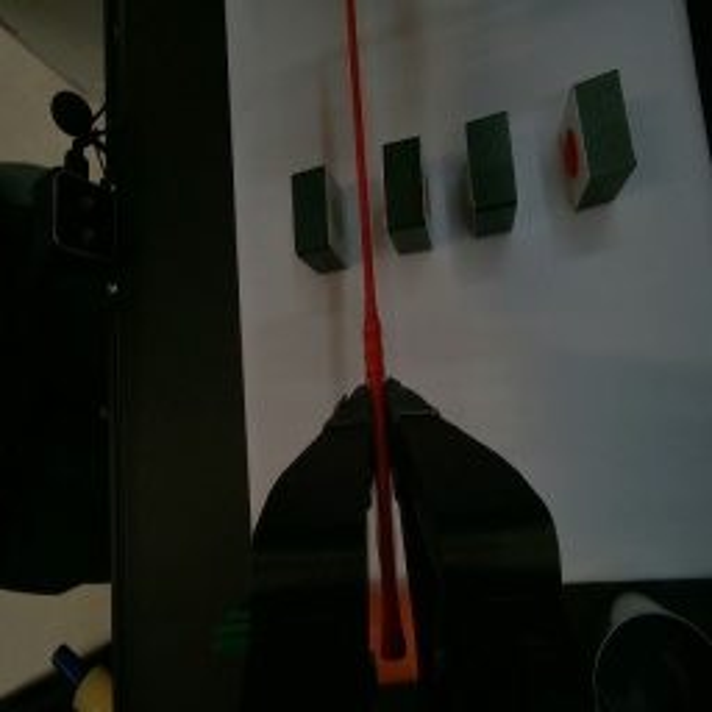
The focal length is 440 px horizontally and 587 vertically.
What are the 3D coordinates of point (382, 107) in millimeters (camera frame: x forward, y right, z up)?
(287, 16, 124)

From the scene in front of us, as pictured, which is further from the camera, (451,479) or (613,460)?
(613,460)

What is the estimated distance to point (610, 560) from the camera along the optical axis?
0.740 feet

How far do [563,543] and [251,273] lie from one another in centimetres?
23.1

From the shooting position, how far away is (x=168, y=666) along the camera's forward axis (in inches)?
11.64

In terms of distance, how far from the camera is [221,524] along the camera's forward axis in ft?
0.958

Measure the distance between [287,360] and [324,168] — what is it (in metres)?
0.095

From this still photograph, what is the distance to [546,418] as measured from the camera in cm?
24.1

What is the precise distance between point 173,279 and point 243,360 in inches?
3.04

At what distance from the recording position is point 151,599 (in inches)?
11.96

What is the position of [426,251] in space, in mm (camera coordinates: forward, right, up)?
(269, 42, 49)

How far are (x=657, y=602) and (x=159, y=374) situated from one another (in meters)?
0.325

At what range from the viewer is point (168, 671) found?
295 millimetres

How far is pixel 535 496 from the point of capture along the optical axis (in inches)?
3.04

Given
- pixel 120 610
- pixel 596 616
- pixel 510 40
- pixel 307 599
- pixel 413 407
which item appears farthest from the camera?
pixel 120 610

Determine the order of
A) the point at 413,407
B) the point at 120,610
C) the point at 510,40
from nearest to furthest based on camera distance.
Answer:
the point at 413,407 < the point at 510,40 < the point at 120,610

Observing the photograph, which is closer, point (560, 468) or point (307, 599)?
point (307, 599)

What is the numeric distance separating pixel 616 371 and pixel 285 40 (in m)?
0.275

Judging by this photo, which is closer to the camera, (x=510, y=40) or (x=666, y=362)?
(x=666, y=362)

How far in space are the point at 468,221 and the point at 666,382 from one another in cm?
12.5

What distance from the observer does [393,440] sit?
0.109 m

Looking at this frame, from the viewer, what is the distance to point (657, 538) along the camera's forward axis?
220 mm

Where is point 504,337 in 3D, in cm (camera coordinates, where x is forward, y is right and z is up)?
(25.1, 8.4, 0.8)
